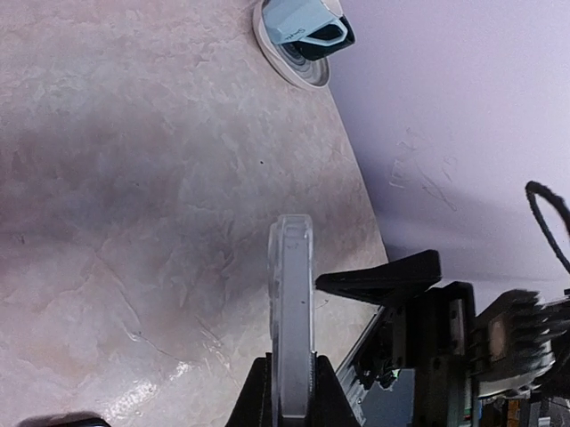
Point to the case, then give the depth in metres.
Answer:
(291, 302), 0.077 metres

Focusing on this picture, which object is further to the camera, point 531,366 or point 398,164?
point 398,164

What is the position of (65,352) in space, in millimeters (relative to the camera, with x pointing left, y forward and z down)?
(154, 167, 97)

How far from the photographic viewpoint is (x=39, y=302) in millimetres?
163

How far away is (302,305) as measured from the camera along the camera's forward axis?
0.076 metres

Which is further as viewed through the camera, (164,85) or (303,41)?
(303,41)

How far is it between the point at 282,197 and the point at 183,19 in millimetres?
258

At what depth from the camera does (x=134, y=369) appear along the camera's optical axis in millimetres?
204

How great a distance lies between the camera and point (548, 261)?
19.07 inches

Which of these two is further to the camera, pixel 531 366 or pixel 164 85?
pixel 164 85

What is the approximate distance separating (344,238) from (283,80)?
26.5 centimetres

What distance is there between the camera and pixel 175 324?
0.800 ft

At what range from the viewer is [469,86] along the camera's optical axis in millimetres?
493

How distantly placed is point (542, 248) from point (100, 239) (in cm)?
72.0

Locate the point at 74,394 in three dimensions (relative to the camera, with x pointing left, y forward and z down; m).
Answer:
(0.150, 0.162, 0.128)

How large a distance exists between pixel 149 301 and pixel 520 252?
2.159 feet

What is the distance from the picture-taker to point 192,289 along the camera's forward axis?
265 millimetres

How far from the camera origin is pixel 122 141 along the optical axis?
0.239 m
